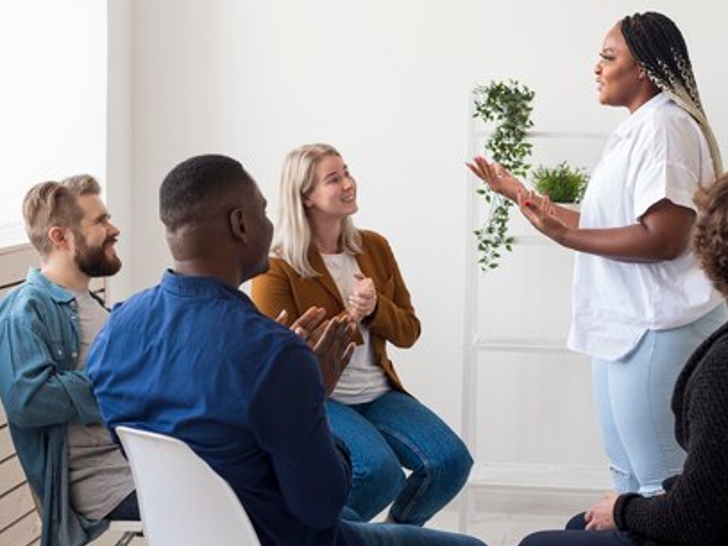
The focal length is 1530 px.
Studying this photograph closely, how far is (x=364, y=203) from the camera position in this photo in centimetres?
513

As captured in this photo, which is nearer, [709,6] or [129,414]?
[129,414]

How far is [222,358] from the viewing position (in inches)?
94.9

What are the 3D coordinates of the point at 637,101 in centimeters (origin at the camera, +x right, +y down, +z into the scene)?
(62, -39, 347)

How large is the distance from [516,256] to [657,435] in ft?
6.60

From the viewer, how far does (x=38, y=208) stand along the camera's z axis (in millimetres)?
3552

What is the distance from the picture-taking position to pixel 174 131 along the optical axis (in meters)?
5.22

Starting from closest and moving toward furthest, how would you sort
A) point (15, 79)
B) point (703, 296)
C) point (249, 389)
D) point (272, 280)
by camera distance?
point (249, 389), point (703, 296), point (272, 280), point (15, 79)

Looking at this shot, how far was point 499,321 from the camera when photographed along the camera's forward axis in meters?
5.12

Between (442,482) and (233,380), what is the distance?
4.94ft

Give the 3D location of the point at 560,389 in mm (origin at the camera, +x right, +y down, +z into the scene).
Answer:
(663, 392, 5144)

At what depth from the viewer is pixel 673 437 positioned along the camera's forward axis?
10.2 ft

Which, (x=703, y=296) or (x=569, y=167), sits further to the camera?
(x=569, y=167)

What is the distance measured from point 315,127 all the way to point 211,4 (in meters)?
0.55

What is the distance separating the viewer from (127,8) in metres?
5.10

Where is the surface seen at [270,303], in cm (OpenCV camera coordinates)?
(-23, 8, 380)

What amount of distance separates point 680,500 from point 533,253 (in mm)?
2624

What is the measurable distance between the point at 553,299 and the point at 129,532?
205cm

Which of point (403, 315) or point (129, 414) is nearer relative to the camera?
point (129, 414)

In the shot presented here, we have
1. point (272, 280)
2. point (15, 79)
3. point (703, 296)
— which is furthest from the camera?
point (15, 79)

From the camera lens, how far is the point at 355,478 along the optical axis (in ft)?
11.7

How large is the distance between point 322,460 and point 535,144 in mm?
2781

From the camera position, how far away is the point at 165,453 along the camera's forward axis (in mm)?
2415
